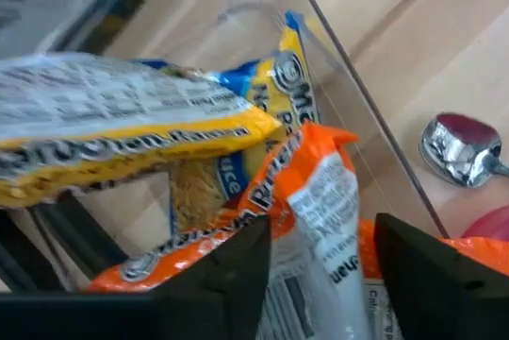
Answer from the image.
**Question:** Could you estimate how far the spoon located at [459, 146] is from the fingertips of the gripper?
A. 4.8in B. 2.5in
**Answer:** A

